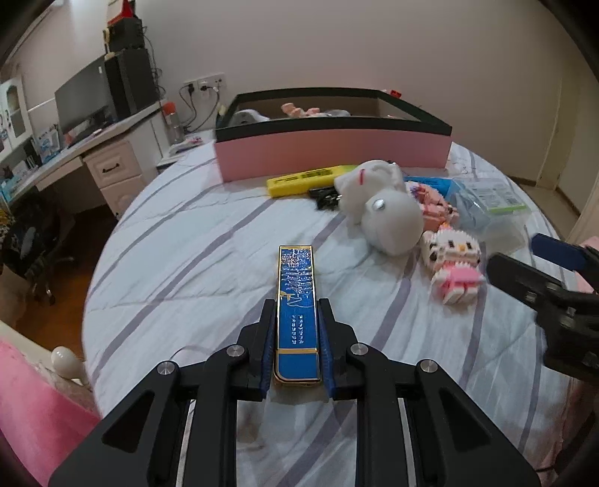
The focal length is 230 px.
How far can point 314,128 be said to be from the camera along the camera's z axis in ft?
0.67

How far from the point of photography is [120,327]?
115mm

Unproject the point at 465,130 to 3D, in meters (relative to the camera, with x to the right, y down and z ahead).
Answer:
(1.369, -0.923, 1.286)

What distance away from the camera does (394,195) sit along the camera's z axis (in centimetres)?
13.3

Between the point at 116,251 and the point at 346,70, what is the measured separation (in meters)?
1.42

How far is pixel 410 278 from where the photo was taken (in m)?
0.14

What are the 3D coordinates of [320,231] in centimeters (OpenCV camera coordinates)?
(2.0, -1.1, 16.9)

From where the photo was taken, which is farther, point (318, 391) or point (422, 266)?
point (422, 266)

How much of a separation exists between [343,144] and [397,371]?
21.2 cm

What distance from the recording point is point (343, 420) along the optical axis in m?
0.08

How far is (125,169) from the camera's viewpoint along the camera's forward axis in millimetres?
792

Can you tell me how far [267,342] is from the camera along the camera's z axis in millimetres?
83

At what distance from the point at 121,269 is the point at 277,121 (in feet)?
0.62

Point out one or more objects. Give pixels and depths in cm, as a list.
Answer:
- yellow box (307, 180): 19.8 cm
- white plush toy (386, 210): 12.7 cm

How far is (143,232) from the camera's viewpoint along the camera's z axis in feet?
0.59

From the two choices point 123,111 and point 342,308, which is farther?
point 123,111

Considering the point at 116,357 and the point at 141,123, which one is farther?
the point at 141,123

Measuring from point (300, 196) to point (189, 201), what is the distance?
4.22 inches
